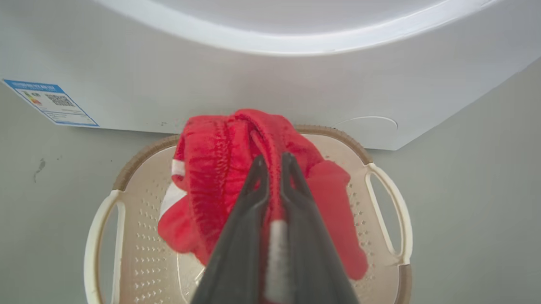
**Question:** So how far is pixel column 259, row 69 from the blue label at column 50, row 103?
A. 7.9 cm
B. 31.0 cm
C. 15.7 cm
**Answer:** B

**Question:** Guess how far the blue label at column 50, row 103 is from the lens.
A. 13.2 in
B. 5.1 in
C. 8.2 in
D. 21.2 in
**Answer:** A

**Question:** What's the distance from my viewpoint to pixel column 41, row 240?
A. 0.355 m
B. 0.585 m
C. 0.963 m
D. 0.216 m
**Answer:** A

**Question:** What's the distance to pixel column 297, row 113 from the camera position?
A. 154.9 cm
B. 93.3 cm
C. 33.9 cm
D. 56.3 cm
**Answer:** C

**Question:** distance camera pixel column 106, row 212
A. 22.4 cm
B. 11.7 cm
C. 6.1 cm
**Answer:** A

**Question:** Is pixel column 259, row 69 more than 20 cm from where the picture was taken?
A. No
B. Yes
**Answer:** B

